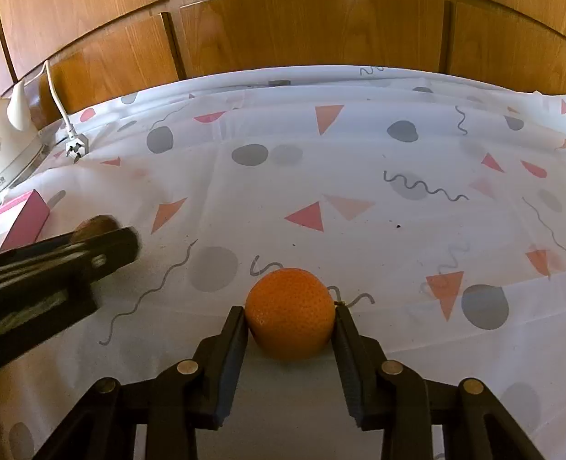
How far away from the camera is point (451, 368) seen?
100 mm

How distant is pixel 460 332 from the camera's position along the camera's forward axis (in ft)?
0.367

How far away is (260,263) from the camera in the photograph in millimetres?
156

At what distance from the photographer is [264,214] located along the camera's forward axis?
0.184 metres

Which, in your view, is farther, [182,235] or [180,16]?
[180,16]

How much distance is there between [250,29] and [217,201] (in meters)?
0.276

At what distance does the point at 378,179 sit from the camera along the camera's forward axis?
197 millimetres

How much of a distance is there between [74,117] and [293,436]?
20.50 inches

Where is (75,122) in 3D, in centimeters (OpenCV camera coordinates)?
(-34.9, -18.3, 35.0)

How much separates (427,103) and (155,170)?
262 mm

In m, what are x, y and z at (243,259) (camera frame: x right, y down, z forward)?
(-0.023, 0.017, 0.159)

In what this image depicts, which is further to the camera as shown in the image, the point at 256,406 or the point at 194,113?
the point at 194,113

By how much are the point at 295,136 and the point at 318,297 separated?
0.173 metres

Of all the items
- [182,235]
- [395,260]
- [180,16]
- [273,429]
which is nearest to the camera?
[273,429]

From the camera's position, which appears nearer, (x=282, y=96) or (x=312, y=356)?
(x=312, y=356)

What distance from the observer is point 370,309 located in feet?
0.425

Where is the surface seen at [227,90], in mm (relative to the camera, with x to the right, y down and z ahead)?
(-76, -190, 344)

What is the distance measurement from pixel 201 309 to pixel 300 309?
62 mm

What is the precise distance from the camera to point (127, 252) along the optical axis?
131 millimetres

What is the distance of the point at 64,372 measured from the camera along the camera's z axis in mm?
108

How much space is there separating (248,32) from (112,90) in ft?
0.798

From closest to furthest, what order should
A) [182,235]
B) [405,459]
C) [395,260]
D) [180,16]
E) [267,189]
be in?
[405,459]
[395,260]
[182,235]
[267,189]
[180,16]

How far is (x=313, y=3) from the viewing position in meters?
0.278
